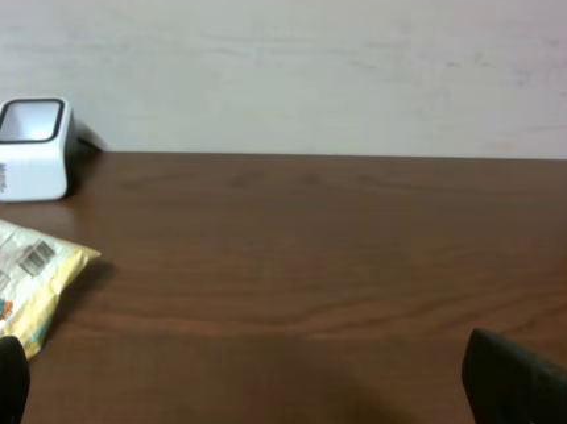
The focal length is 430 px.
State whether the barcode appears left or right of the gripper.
left
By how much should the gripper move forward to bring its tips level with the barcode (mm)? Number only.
178
